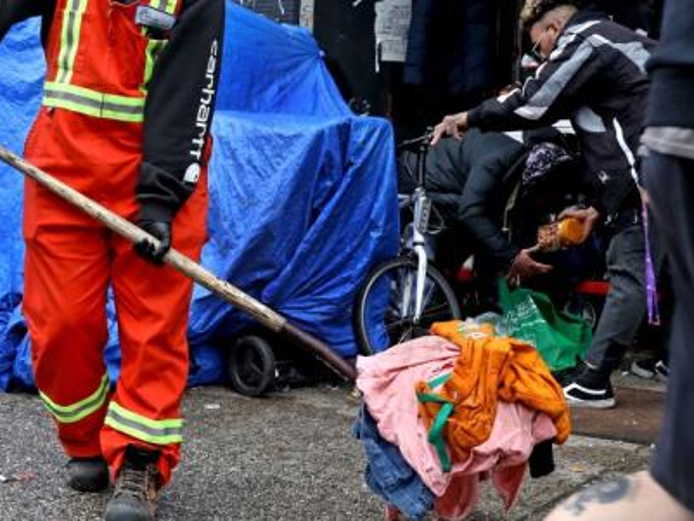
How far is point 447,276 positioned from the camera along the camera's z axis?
607cm

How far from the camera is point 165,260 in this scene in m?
3.18

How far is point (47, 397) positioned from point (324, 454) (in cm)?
101

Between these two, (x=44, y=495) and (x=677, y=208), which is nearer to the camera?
(x=677, y=208)

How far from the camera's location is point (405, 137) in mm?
7160

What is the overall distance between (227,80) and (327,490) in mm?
2230

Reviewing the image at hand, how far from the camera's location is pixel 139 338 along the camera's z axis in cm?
327

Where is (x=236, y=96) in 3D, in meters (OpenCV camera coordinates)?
(-0.48, -0.71, 5.30)

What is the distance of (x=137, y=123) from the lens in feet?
10.9

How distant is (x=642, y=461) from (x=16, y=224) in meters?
2.64

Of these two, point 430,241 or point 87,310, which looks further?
point 430,241

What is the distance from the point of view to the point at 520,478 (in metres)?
3.12

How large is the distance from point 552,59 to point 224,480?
7.72 ft

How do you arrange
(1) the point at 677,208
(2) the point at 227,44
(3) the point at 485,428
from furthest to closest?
(2) the point at 227,44, (3) the point at 485,428, (1) the point at 677,208

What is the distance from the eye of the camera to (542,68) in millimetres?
5122

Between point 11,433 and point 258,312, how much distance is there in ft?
3.91

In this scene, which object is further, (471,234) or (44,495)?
(471,234)

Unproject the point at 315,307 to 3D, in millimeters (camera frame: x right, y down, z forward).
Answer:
(-131, 190, 5083)

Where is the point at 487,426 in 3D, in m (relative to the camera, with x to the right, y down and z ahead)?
(0.32, 0.39, 2.99)

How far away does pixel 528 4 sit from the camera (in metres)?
5.48

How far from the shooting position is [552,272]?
5.86 metres

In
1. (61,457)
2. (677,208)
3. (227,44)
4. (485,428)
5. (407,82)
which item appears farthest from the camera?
(407,82)

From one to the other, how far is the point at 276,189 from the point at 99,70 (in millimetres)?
1720
